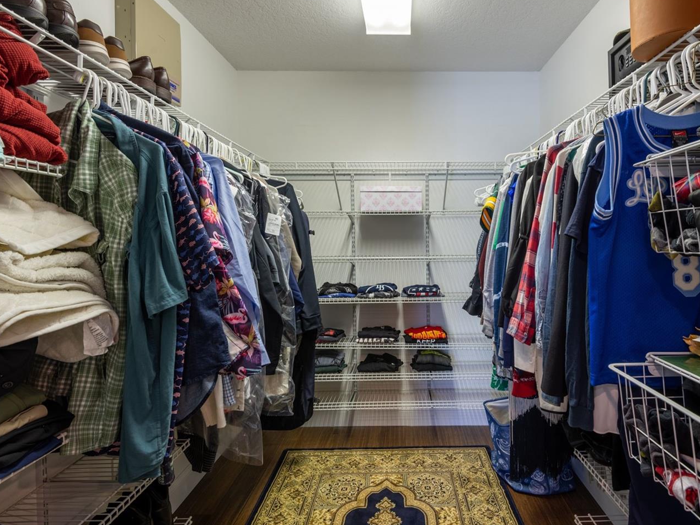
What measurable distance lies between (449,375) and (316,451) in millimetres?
1017

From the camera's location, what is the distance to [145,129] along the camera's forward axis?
3.70 ft

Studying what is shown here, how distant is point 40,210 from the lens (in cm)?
87

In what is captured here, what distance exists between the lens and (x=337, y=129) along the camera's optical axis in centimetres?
275

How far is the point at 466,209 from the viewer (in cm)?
269

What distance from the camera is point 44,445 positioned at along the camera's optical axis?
833 millimetres

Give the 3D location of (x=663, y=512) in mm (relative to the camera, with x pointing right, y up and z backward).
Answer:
(821, -653, -890)

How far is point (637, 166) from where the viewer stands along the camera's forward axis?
0.92 meters

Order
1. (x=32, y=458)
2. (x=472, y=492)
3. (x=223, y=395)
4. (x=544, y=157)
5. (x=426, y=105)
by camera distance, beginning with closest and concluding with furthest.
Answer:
(x=32, y=458), (x=223, y=395), (x=544, y=157), (x=472, y=492), (x=426, y=105)

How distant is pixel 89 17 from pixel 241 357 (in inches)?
60.1

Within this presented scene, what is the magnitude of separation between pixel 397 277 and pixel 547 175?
1.53 m

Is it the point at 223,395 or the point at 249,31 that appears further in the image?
the point at 249,31

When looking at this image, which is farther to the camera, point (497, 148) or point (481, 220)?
point (497, 148)

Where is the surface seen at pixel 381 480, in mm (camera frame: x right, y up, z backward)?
(175, -1180, -1917)

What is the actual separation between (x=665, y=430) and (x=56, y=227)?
4.98 feet

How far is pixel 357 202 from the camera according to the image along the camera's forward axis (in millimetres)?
2832

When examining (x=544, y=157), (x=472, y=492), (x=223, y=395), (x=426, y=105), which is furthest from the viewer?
(x=426, y=105)

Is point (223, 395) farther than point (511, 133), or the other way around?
point (511, 133)

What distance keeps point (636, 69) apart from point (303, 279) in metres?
1.61

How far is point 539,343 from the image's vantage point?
119 centimetres

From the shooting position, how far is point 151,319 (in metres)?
0.96

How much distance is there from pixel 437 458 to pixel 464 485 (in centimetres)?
27

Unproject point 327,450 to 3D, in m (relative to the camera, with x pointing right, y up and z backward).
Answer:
(-0.14, -1.20, -2.27)
